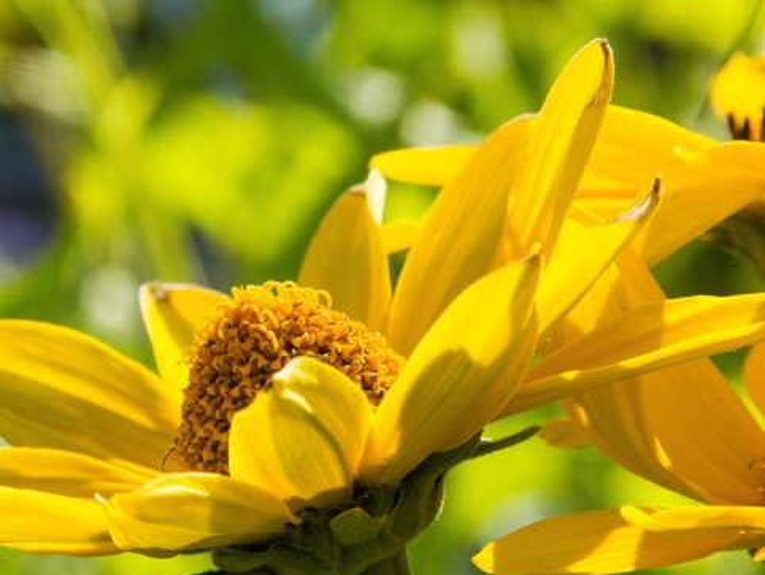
Q1. How far away does the orange disc floret sit from the point where this was shot?
A1. Roughly 22.6 cm.

Q2. How far away does the spot at pixel 326,253 sit from the point where this was shot?
A2. Roughly 24.6 cm.

Q3. How far away does the spot at pixel 251,475 sit from the point where this was shot?
A3. Roughly 20.1 cm.

Q4. How far away does the spot at pixel 419,375 sit from the point where this was shot?
A4. Roughly 19.5 cm.

Q5. How far away does the spot at pixel 627,391 sit from the point where this was shot?
A5. Roughly 20.4 cm.

